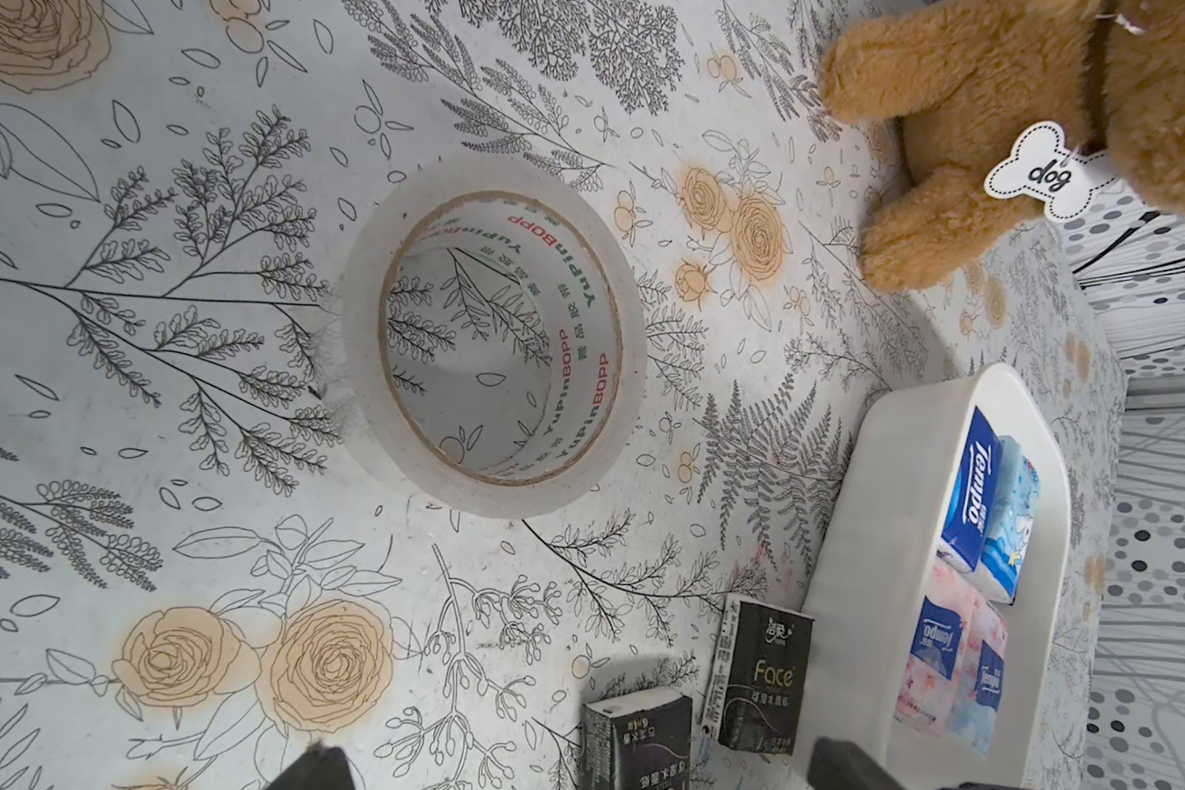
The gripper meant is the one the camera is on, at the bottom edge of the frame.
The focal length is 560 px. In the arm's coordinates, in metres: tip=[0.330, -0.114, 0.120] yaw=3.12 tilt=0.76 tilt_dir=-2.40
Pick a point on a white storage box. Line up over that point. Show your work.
White storage box: at (865, 596)
Where the gripper would land: (384, 622)
Gap right in the image ≈ 0.222 m
Gap up in the image ≈ -0.011 m, ignoring height (the point only appears above the landing spot because of the viewpoint)
Image right, in the arm's axes = (cos(yaw), sin(yaw)) = (cos(3.12), sin(3.12)) = (-1.000, 0.022)
Image up, in the arm's axes = (-sin(yaw), cos(yaw)) = (-0.022, -1.000)
Move = gap right × image right + gap up × image up = 0.222 × (-1.000, 0.022) + (-0.011) × (-0.022, -1.000) = (-0.222, 0.016) m
Goal = tip + move = (0.330, -0.114) + (-0.222, 0.016) = (0.108, -0.098) m
Distance to move = √((-0.222)² + 0.016²) = 0.223 m
Lined up already (within 0.02 m)? 0.223 ≥ 0.02, so no
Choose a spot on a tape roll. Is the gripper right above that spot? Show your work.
Tape roll: at (486, 393)
Where the gripper would land: (384, 622)
Gap right in the image ≈ 0.036 m
Gap up in the image ≈ 0.074 m
Image right, in the arm's axes = (cos(yaw), sin(yaw)) = (cos(3.12), sin(3.12)) = (-1.000, 0.022)
Image up, in the arm's axes = (-sin(yaw), cos(yaw)) = (-0.022, -1.000)
Move = gap right × image right + gap up × image up = 0.036 × (-1.000, 0.022) + 0.074 × (-0.022, -1.000) = (-0.038, -0.073) m
Goal = tip + move = (0.330, -0.114) + (-0.038, -0.073) = (0.292, -0.187) m
Distance to move = √((-0.038)² + (-0.073)²) = 0.082 m
Lined up (within 0.02 m)? 0.082 ≥ 0.02, so no
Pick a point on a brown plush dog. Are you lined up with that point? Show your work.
Brown plush dog: at (1182, 61)
Where the gripper would land: (384, 622)
Gap right in the image ≈ 0.269 m
Gap up in the image ≈ 0.200 m
Image right, in the arm's axes = (cos(yaw), sin(yaw)) = (cos(3.12), sin(3.12)) = (-1.000, 0.022)
Image up, in the arm's axes = (-sin(yaw), cos(yaw)) = (-0.022, -1.000)
Move = gap right × image right + gap up × image up = 0.269 × (-1.000, 0.022) + 0.200 × (-0.022, -1.000) = (-0.273, -0.194) m
Goal = tip + move = (0.330, -0.114) + (-0.273, -0.194) = (0.057, -0.308) m
Distance to move = √((-0.273)² + (-0.194)²) = 0.335 m
Lined up (within 0.02 m)? 0.335 ≥ 0.02, so no
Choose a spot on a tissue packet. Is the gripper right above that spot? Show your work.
Tissue packet: at (980, 452)
Where the gripper would land: (384, 622)
Gap right in the image ≈ 0.291 m
Gap up in the image ≈ 0.056 m
Image right, in the arm's axes = (cos(yaw), sin(yaw)) = (cos(3.12), sin(3.12)) = (-1.000, 0.022)
Image up, in the arm's axes = (-sin(yaw), cos(yaw)) = (-0.022, -1.000)
Move = gap right × image right + gap up × image up = 0.291 × (-1.000, 0.022) + 0.056 × (-0.022, -1.000) = (-0.292, -0.050) m
Goal = tip + move = (0.330, -0.114) + (-0.292, -0.050) = (0.038, -0.164) m
Distance to move = √((-0.292)² + (-0.050)²) = 0.296 m
Lined up (within 0.02 m)? 0.296 ≥ 0.02, so no
